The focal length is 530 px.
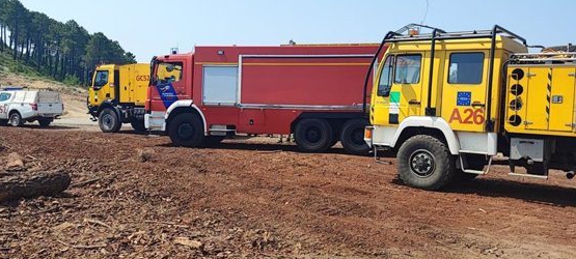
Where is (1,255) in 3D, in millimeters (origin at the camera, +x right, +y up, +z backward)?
(-2735, -1204, -5117)

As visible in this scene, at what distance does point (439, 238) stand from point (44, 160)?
851cm

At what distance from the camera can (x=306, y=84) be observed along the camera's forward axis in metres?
15.5

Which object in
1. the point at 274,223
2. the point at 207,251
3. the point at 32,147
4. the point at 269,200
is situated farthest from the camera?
the point at 32,147

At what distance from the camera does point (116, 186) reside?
835cm

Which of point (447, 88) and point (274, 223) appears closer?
point (274, 223)

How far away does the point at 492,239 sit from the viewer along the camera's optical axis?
6444mm

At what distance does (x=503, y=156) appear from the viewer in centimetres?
952

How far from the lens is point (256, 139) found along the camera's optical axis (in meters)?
20.7

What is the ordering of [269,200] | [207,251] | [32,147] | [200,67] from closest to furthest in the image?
1. [207,251]
2. [269,200]
3. [32,147]
4. [200,67]

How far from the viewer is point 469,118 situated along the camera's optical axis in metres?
9.19

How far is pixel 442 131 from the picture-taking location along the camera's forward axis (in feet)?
30.8

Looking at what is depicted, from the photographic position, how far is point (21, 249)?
5305 millimetres

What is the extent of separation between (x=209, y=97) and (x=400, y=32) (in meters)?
7.85

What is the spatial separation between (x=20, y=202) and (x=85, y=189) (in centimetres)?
132

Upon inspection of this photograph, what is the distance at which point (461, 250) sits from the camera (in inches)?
235

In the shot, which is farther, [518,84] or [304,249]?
[518,84]

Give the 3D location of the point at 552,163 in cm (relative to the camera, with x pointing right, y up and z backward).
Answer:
(451, -58, -885)

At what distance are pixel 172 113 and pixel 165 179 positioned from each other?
817 centimetres

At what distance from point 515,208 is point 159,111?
12.1 meters

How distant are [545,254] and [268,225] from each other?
3.23 metres

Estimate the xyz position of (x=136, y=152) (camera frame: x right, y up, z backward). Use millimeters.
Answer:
(-3863, -595, -13551)

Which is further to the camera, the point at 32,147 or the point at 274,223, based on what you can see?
the point at 32,147
